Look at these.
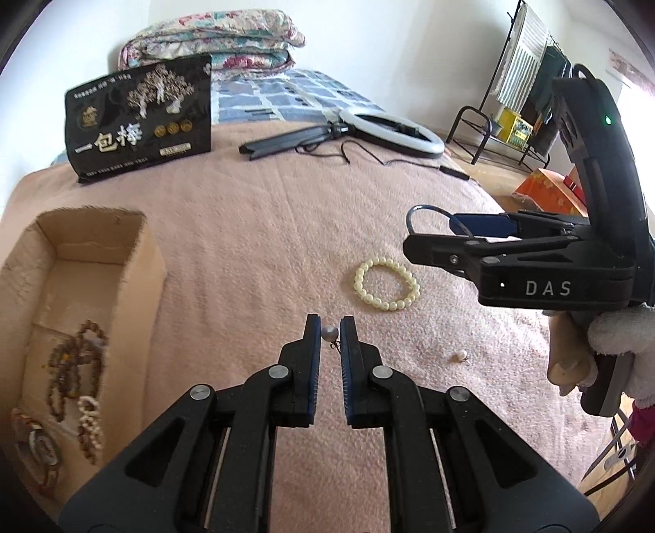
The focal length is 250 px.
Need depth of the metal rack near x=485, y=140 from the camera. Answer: around 134.7 cm
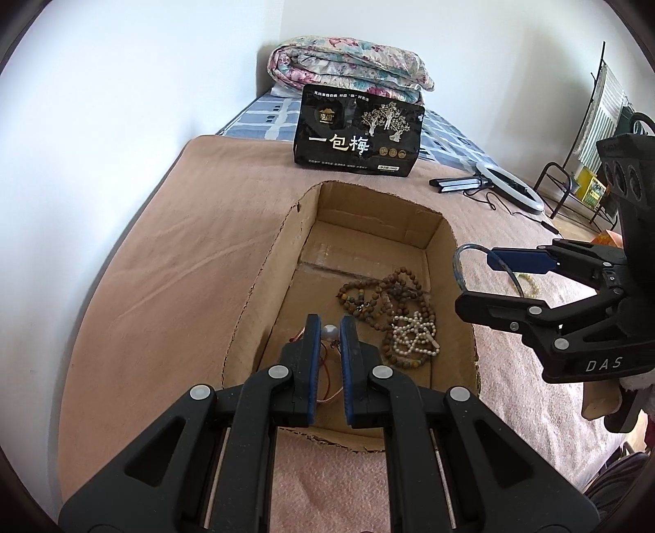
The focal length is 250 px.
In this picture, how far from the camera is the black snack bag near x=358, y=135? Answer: around 40.5 cm
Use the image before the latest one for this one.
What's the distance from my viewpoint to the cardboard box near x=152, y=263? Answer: around 14.6 cm
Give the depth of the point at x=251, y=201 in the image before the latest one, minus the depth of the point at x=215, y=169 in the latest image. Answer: -12.9 cm
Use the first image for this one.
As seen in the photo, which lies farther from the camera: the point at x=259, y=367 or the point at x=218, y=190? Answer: the point at x=218, y=190
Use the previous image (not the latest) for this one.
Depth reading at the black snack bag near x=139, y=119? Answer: around 22.9 cm
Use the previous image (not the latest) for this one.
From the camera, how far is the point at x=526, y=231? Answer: around 14.3 cm
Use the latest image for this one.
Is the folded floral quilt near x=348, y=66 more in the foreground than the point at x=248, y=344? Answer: no
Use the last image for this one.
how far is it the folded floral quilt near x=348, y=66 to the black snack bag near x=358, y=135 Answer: around 73.0 cm
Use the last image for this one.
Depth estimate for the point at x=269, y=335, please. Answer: around 21.0 cm
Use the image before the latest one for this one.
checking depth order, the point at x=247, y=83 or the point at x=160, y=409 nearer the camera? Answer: the point at x=160, y=409
